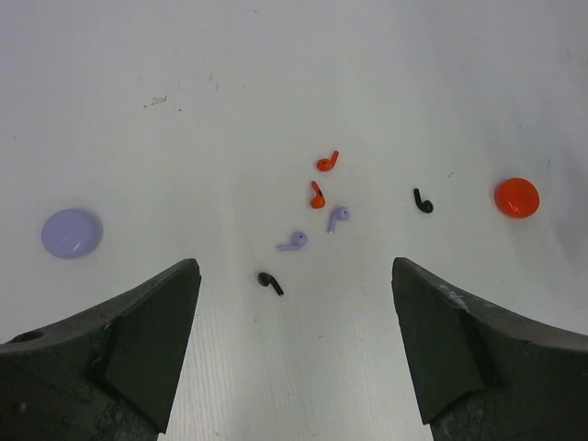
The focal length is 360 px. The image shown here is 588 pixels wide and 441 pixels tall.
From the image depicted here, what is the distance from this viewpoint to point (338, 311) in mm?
373

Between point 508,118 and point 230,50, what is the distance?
364 millimetres

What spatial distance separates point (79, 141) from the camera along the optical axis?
0.38 meters

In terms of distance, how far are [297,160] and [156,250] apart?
180 millimetres

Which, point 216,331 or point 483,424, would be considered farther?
point 216,331

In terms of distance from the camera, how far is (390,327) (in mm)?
376

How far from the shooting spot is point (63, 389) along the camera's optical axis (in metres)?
0.06

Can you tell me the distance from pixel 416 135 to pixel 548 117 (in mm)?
192

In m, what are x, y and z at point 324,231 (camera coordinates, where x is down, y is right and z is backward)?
(0.013, 0.027, -0.392)

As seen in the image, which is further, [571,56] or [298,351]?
[571,56]

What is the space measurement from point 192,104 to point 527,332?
409 mm

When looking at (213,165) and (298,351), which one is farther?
(213,165)

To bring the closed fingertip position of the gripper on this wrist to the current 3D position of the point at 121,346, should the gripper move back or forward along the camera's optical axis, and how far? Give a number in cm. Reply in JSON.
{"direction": "back", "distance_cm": 6.4}

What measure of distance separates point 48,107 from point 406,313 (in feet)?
1.44

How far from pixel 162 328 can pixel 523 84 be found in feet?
1.79

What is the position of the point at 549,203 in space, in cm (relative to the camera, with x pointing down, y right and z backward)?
(-2.0, 30.7, -43.5)

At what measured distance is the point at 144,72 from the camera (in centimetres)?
41.4

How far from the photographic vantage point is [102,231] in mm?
363

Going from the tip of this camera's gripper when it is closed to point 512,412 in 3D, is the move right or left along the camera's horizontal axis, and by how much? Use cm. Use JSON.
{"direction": "right", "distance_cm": 4.3}

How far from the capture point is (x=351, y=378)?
1.178 feet

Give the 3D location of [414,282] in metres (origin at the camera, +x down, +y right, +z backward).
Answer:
(0.021, 0.039, -0.120)

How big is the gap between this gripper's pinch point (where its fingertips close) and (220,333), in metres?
0.24

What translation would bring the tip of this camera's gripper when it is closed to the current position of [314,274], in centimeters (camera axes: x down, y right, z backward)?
(3.8, 1.8, -23.0)

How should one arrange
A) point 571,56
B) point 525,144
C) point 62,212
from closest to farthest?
1. point 62,212
2. point 525,144
3. point 571,56

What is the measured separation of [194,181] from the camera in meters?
0.39

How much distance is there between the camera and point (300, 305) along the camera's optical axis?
0.37m

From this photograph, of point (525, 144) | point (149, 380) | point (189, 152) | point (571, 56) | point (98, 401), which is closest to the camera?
point (98, 401)
